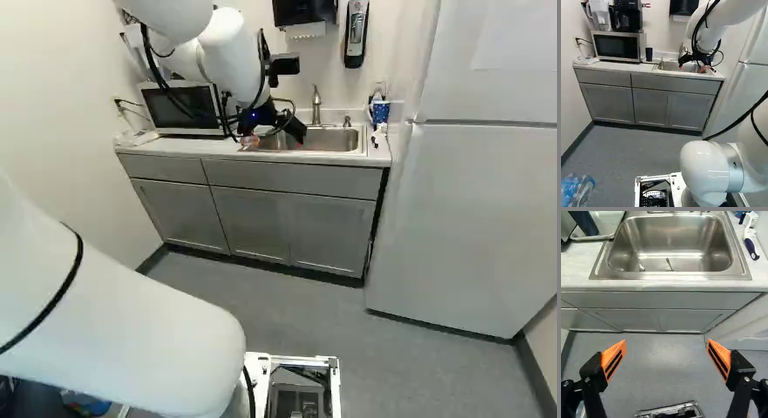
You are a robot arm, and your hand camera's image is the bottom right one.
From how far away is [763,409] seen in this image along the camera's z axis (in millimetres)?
85

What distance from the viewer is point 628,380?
3.187 feet

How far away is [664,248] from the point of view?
70.2 cm

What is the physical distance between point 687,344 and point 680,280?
0.857m

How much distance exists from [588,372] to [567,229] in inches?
26.72

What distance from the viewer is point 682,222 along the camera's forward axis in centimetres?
57.7

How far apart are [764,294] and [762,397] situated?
0.461m

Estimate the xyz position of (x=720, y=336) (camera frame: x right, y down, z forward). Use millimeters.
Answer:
(419, 168, 761)

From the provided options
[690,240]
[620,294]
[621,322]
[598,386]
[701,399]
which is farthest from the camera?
[701,399]

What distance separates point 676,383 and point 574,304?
101.2 cm

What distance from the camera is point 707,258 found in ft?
2.128

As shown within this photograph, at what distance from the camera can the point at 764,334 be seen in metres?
0.436

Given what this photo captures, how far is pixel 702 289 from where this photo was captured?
0.392 m

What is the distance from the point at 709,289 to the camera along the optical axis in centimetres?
39.2

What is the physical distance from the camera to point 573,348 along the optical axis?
109.5cm

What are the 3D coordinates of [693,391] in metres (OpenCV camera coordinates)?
(0.267, 0.723, 0.923)

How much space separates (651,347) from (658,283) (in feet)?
2.786

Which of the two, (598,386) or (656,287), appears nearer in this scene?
(598,386)

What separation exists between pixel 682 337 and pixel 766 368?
894 mm

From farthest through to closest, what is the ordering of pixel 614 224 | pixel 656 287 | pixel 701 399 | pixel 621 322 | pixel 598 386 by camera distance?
pixel 701 399
pixel 621 322
pixel 614 224
pixel 656 287
pixel 598 386

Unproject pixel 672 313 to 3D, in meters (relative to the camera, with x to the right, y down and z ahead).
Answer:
(0.049, -0.005, 0.611)

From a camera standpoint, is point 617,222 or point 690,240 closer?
point 617,222

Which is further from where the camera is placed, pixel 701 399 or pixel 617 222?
pixel 701 399
